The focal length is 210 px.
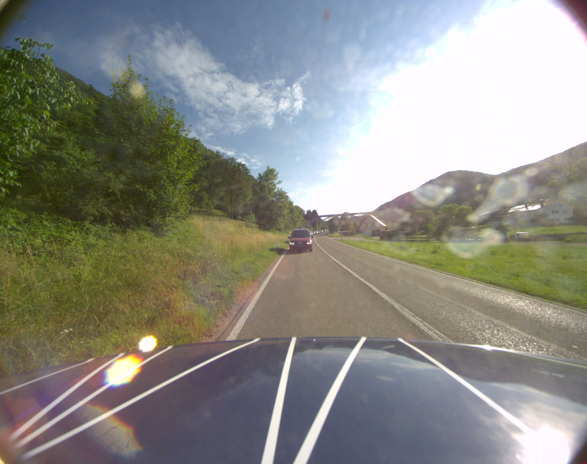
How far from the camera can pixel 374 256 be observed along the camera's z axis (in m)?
12.3

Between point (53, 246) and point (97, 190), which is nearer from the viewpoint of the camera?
point (53, 246)

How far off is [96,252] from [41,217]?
8.09ft

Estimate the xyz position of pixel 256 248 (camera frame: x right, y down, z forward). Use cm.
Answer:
(-286, 106, 1539)

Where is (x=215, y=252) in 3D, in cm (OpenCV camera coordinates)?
(-370, 83, 968)

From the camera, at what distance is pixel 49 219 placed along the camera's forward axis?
21.6 ft

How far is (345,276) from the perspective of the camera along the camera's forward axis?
7.42 meters

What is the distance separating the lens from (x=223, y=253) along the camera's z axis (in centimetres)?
1072

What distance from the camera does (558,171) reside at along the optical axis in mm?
8569

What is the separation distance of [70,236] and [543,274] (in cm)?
1664

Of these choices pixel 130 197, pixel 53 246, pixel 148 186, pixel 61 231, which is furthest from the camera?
pixel 148 186

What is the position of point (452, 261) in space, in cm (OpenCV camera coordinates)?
(860, 146, 1125)

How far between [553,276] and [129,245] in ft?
50.7

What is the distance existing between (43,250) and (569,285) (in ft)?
48.7

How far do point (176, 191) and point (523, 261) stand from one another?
19.6 meters

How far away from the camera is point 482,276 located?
7889 mm

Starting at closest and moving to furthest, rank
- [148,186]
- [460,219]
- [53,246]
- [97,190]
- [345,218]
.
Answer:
[53,246]
[97,190]
[148,186]
[460,219]
[345,218]

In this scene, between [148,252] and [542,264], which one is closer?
[148,252]

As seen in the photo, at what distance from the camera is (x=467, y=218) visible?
49.5 meters

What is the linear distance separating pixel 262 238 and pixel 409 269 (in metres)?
16.7

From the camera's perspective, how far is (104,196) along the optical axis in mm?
8283

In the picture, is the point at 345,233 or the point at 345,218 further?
the point at 345,218

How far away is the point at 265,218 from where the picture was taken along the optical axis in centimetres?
3911
